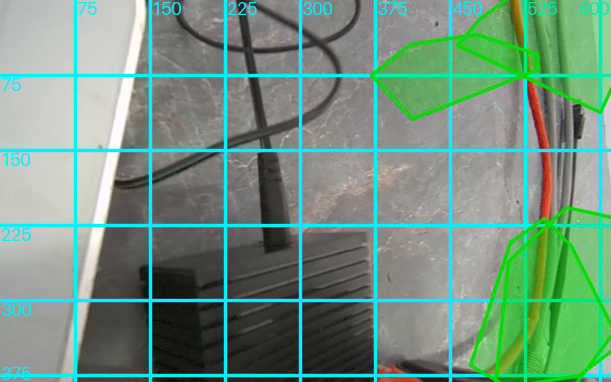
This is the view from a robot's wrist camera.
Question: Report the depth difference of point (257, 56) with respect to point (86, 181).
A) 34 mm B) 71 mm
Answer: B)

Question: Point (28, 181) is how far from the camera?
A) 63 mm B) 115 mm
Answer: A)

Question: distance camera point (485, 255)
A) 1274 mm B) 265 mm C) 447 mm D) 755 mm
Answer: B)

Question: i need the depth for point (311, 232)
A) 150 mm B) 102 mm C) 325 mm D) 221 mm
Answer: A)

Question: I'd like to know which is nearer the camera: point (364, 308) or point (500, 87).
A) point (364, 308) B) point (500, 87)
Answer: A)

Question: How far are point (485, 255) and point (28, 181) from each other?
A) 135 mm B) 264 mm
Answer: B)

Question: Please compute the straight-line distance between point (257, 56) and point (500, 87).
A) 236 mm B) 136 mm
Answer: A)

